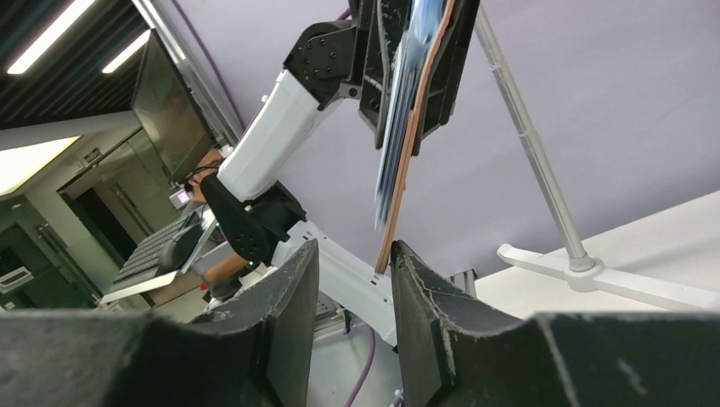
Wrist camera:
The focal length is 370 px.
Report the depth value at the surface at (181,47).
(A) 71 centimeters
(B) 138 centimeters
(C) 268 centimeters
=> (A)
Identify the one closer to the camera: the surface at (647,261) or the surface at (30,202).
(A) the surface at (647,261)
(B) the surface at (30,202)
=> (A)
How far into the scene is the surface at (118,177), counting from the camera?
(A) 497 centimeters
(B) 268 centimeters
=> (A)
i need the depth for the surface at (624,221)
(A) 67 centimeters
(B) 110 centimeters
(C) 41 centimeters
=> (A)
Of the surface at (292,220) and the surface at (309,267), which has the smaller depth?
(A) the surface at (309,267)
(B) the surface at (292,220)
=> (A)
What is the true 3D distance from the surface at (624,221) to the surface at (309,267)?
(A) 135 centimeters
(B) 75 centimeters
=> (B)
